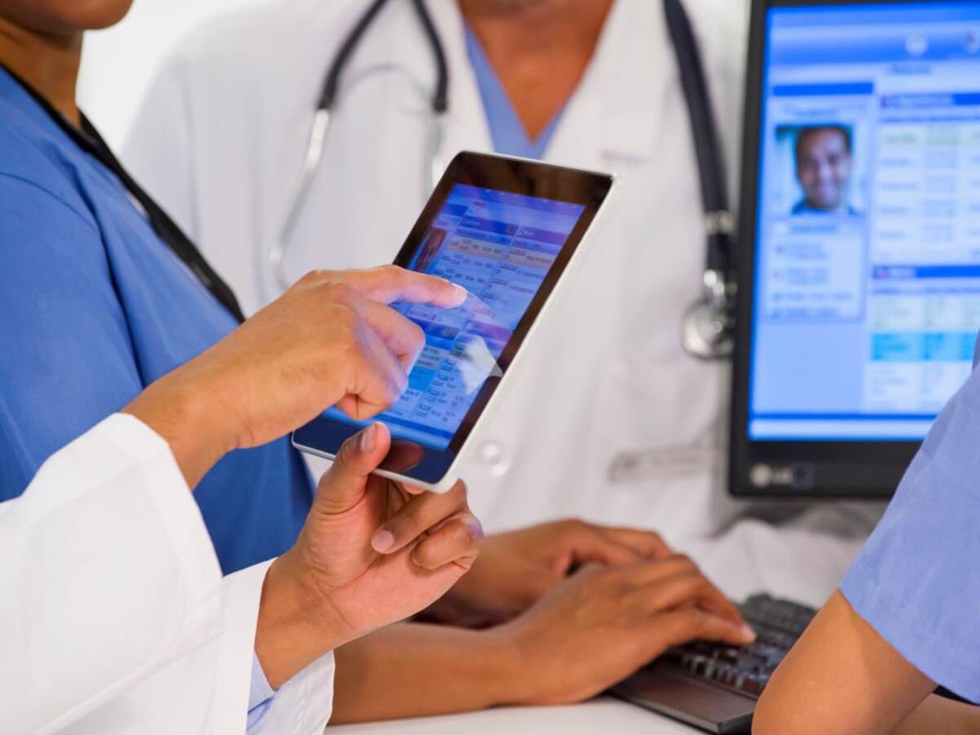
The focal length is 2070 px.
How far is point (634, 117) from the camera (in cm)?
155.8
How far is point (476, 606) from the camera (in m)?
1.318
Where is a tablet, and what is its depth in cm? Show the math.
Location: (499, 314)
Endpoints: (387, 475), (545, 163)
Apparent size = √((545 - 387)² + (475 - 163)²) = 350 px
True size ≈ 17.2 cm
Depth = focal length × true size / apparent size = 2070 × 17.2 / 350 = 101.7 cm
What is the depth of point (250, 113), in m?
1.598
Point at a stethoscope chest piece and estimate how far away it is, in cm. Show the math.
Location: (710, 320)
Endpoints: (705, 358), (717, 270)
Apparent size = √((717 - 705)² + (358 - 270)²) = 89 px
True size ≈ 6.6 cm
Depth = focal length × true size / apparent size = 2070 × 6.6 / 89 = 153.5 cm
